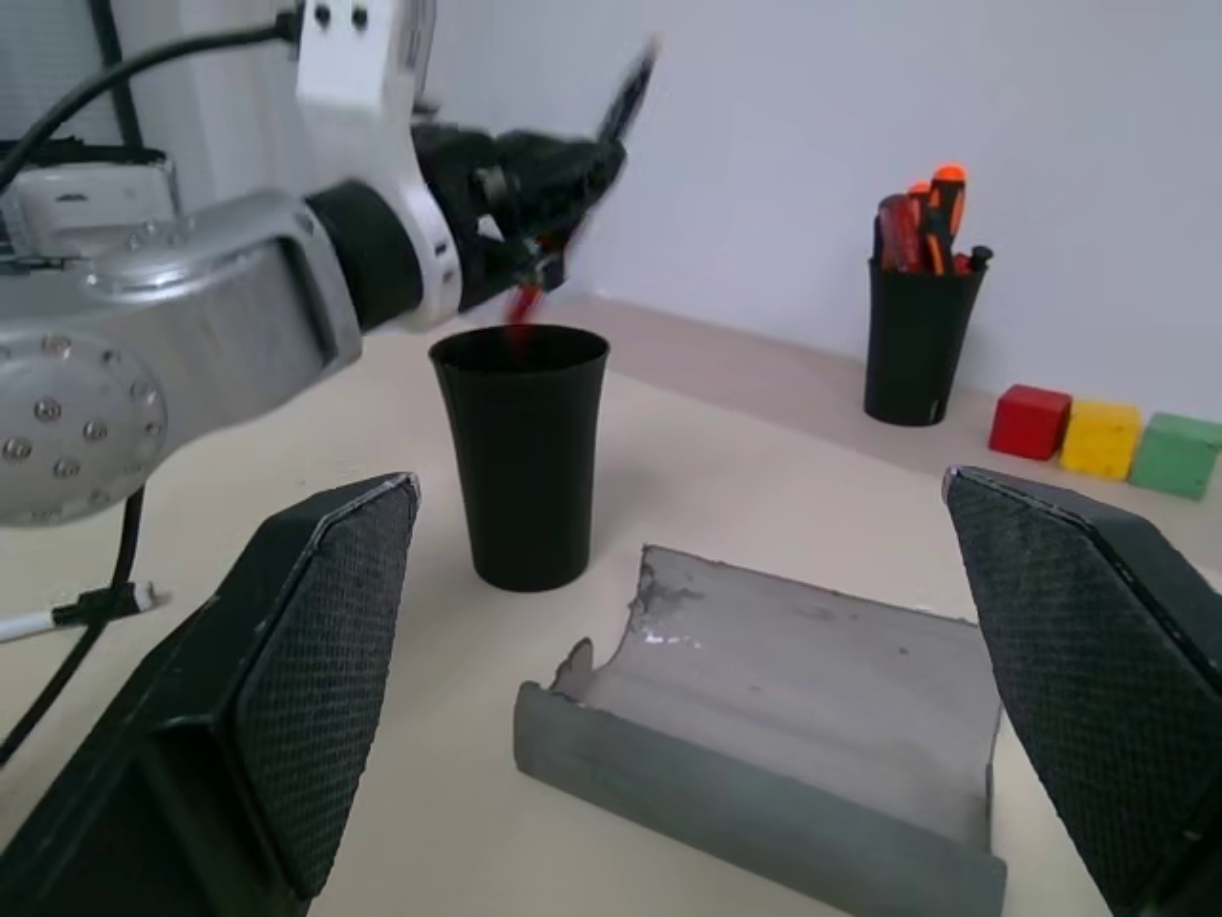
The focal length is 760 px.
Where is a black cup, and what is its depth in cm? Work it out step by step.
Position in the image: (927, 358)
Edges: (869, 342), (961, 349)
Apparent size = √((961 − 869)² + (349 − 342)²) = 92 px
Physical size ≈ 6.2 cm
Distance = focal length × physical size / apparent size = 760 × 6.2 / 92 = 51.2 cm
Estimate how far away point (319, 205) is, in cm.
23.1
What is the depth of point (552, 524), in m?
0.349
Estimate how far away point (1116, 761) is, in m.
0.067
